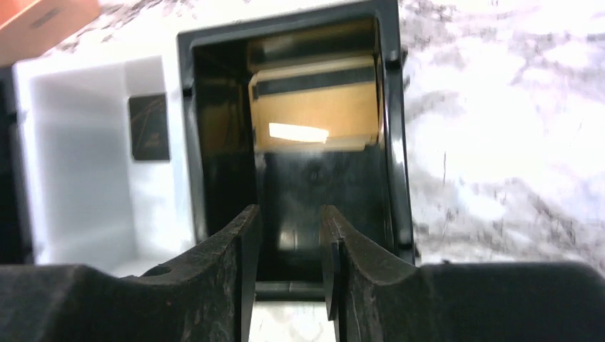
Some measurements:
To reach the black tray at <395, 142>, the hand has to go right.
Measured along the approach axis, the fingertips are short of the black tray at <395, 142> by 1 inch.
